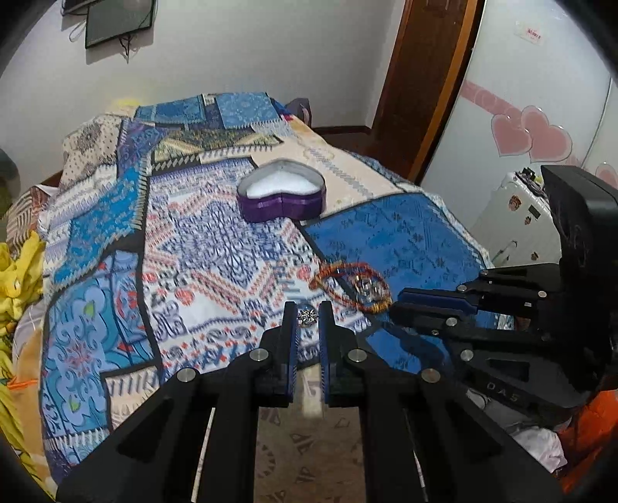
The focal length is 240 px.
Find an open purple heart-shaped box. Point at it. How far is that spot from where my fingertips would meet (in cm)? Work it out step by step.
Where the fingertips would meet: pixel (309, 311), depth: about 13.1 cm
Open purple heart-shaped box: pixel (282, 195), depth: about 24.9 cm
Forward = object depth - fingertip depth = 24.9 - 13.1 = 11.8 cm
Right of the fingertips: about -2.8 cm
Down from the fingertips: about -9.2 cm
Total distance = sqrt(forward^2 + right^2 + down^2) = sqrt(11.8^2 + (-2.8)^2 + (-9.2)^2) = 15.2 cm
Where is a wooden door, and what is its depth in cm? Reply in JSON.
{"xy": [421, 85], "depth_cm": 142.6}
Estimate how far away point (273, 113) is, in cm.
71.9
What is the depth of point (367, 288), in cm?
20.2
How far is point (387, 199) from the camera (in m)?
0.293
